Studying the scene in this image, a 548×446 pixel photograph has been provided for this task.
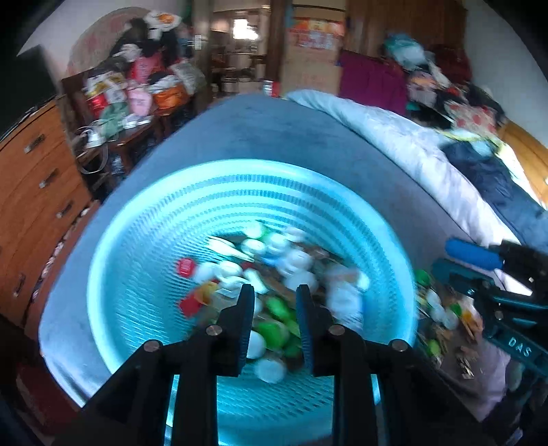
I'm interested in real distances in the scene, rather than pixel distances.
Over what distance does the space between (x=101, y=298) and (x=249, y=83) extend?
4422 mm

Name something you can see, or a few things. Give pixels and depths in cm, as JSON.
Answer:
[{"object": "turquoise basket", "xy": [144, 247], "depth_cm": 23.3}]

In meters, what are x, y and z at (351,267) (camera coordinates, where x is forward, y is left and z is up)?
(0.272, -0.107, -0.046)

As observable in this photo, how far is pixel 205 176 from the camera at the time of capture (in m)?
0.290

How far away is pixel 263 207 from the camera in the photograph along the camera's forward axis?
339mm

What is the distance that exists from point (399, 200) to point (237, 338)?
0.552 meters

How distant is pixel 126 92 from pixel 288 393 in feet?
5.323

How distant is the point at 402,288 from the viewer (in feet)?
0.612

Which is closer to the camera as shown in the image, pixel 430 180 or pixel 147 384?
pixel 147 384

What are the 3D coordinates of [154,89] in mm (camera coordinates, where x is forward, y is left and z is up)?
(1009, 826, 1005)

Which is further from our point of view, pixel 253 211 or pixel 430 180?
pixel 430 180

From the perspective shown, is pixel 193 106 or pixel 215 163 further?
pixel 193 106

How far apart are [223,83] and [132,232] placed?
387.2cm

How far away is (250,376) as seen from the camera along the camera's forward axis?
197 mm

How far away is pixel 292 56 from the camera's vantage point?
1.124 meters

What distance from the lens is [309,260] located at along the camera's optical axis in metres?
0.290

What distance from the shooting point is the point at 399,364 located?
5.2 centimetres

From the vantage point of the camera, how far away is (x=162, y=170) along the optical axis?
0.465 meters
